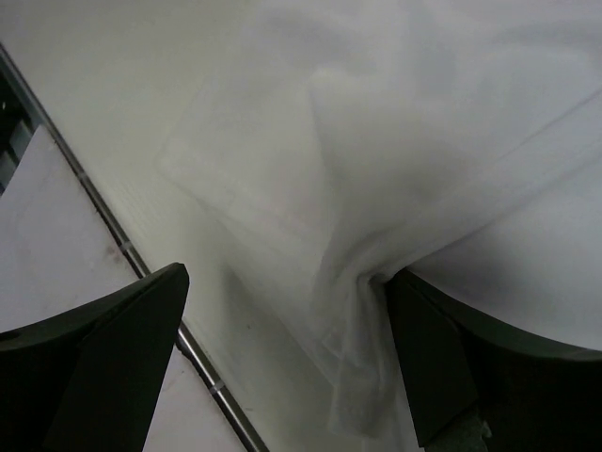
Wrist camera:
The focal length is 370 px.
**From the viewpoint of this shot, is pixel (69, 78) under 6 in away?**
No

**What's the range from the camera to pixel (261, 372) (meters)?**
About 0.187 m

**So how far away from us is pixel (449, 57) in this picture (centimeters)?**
About 12.8 cm

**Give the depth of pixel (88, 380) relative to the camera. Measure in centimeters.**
About 8.0 cm

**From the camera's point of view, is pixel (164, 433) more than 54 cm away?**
No

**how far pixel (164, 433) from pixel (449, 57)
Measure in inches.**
About 9.7 in

